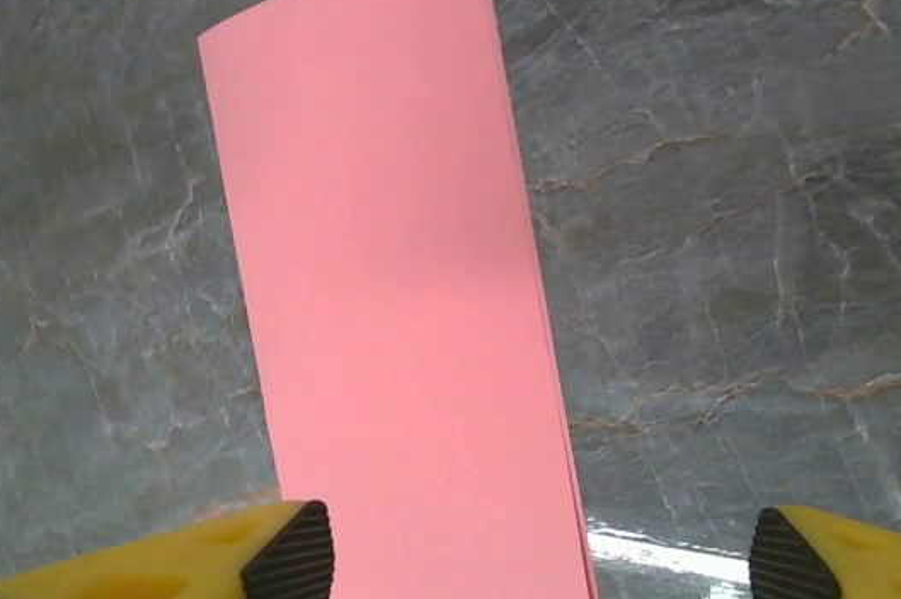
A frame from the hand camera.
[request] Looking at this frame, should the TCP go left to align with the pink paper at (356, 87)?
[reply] Yes
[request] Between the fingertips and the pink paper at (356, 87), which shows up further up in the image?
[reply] The pink paper at (356, 87)
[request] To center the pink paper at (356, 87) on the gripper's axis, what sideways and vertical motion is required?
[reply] Left: 47 millimeters / up: 43 millimeters
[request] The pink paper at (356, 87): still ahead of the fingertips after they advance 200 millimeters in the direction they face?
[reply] No
